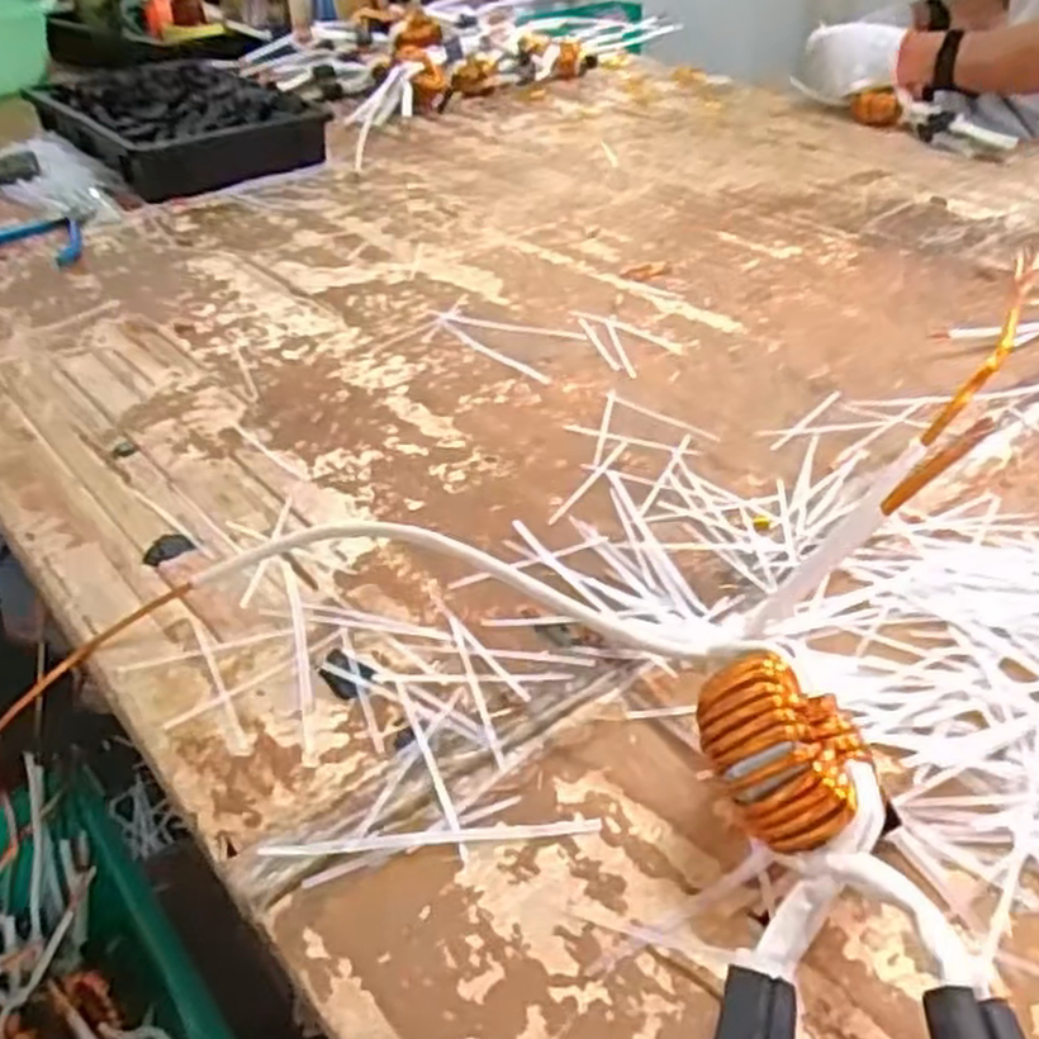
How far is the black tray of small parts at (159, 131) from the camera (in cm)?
120.6
